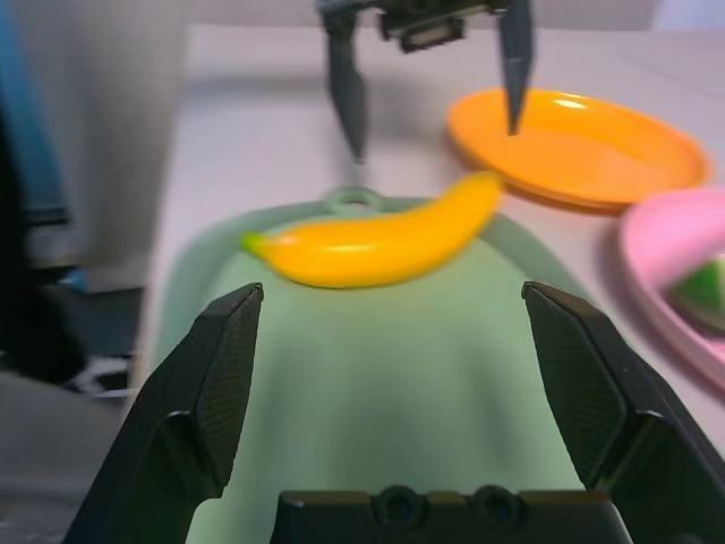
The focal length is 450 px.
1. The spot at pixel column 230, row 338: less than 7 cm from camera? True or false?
false
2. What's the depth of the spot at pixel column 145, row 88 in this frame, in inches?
Somewhere near 31.0 in.
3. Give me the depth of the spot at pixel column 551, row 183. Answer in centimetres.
Roughly 29.8 cm.
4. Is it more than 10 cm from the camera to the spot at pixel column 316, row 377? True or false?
true
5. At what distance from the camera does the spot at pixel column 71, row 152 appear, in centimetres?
Roughly 84.0 cm from the viewpoint.
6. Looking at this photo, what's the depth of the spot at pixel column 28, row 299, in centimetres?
Its depth is about 74.4 cm.
